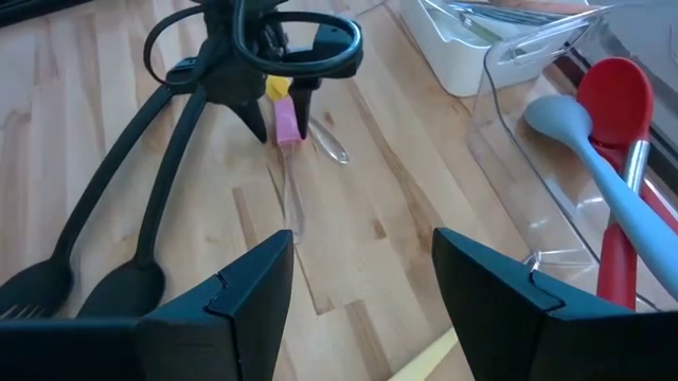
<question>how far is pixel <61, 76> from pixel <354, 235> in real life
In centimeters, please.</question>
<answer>45.6 centimetres</answer>
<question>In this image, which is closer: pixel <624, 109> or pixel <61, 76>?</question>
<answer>pixel <624, 109></answer>
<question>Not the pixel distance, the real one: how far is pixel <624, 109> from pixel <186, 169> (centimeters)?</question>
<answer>43.5 centimetres</answer>
